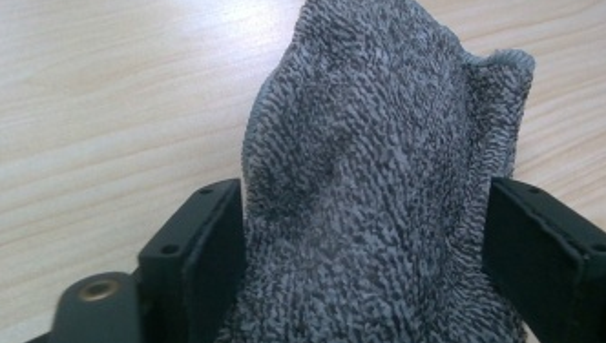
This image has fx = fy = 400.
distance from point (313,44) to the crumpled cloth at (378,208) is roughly 4.7 cm
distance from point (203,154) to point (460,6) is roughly 17.8 cm
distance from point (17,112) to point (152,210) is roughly 7.5 cm
